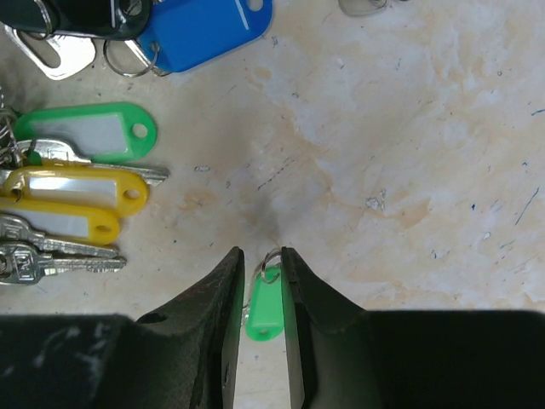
- the spot at [264, 316] distance from the spot at [99, 141] (centimeters): 11.6
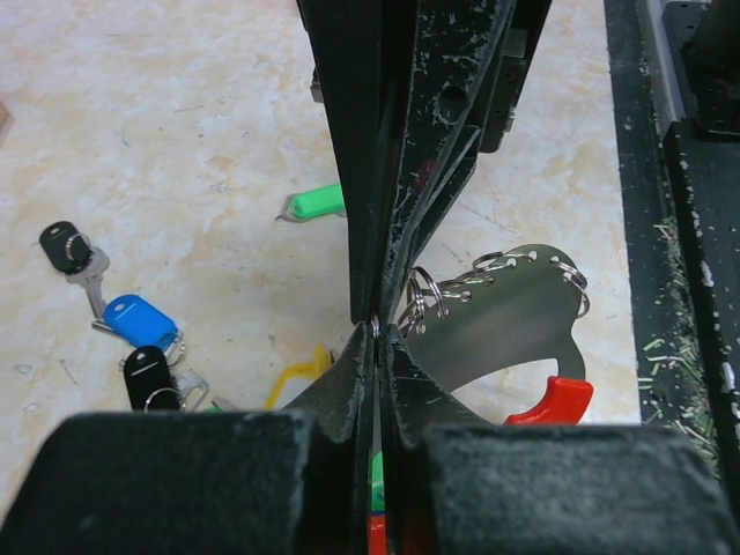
- the spot at [301, 327] distance from the spot at [243, 244] (centimeters): 7.3
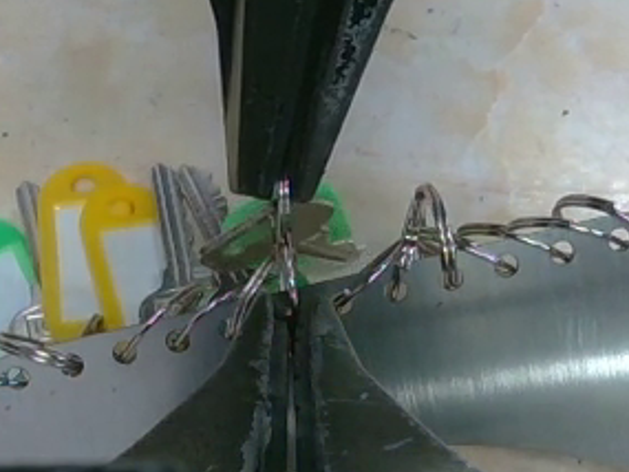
- the spot at [411, 369] distance from the spot at [385, 309] (centimeters): 1.1
